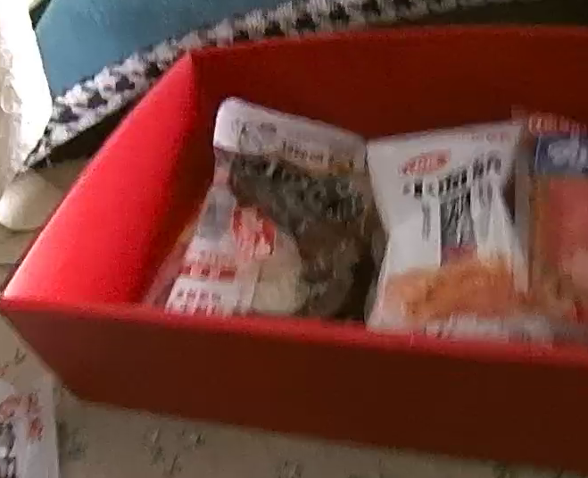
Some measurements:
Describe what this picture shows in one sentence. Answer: A slightly blurry view shows an open red box holding several plastic packages, resting on a pale patterned surface.
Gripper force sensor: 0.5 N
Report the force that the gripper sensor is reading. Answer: The gripper force sensor reads 0.5 N.
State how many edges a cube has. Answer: A cube has 12 edges.
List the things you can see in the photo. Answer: There is an open red box, several printed plastic packages inside it, part of another package at the lower left, a pale patterned surface, a black-and-white patterned fabric and something blue-green behind it.
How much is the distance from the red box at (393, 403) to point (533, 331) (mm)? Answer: 53mm
